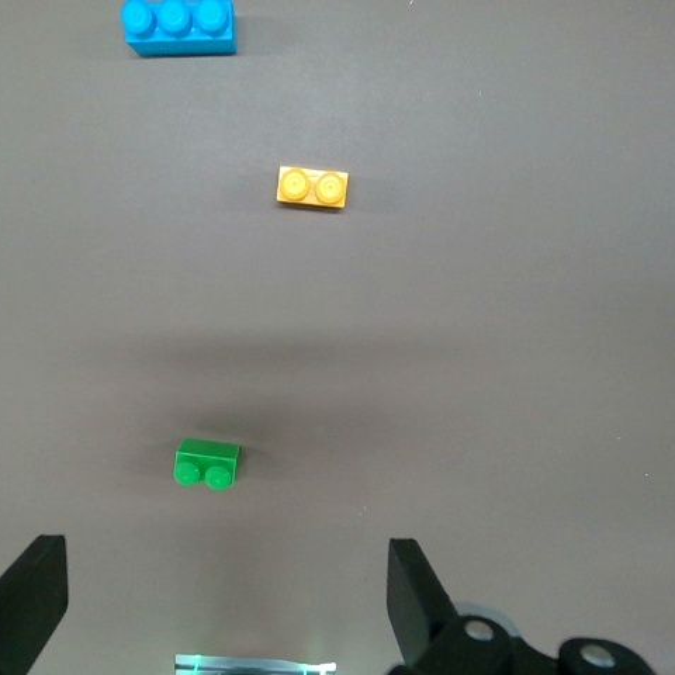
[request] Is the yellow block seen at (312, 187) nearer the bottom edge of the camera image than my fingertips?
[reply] No.
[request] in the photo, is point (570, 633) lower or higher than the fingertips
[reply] Point (570, 633) is lower in the photo.
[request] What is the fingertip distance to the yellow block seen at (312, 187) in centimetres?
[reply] About 40.2 centimeters straight-line.
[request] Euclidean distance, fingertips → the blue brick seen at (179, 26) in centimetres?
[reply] It's 44.5 centimeters.
